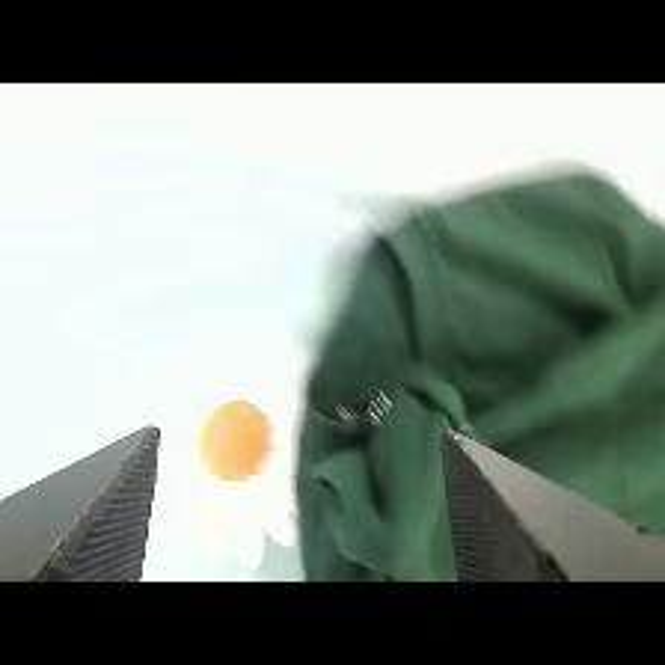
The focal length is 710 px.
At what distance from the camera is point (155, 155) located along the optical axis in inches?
11.96

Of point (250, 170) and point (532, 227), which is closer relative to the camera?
point (250, 170)

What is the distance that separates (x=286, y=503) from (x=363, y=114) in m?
0.20

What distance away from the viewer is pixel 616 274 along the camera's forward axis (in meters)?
0.44

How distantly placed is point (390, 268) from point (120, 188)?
0.14 metres

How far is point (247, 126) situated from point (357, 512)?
186mm

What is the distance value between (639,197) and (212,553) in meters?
0.35

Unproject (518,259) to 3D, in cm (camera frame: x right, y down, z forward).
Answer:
(11.9, -4.8, 40.9)

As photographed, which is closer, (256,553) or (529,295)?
(256,553)

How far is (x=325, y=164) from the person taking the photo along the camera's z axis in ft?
1.13

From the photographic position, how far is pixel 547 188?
0.42 metres

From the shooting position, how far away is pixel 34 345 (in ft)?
0.93

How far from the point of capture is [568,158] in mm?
428

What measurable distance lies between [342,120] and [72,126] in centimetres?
12.9

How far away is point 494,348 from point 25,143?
26.2 centimetres

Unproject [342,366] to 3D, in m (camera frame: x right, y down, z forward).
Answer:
(0.017, 0.011, 0.358)

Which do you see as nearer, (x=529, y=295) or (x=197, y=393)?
(x=197, y=393)

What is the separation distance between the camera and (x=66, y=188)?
287 mm

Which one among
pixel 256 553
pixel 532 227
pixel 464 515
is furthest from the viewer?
pixel 532 227

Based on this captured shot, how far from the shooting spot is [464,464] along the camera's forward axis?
4.27 inches

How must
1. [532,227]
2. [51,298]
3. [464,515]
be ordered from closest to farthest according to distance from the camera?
[464,515]
[51,298]
[532,227]

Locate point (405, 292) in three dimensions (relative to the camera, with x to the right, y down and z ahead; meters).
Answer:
(0.050, -0.027, 0.374)

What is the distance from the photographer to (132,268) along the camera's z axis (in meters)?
0.30
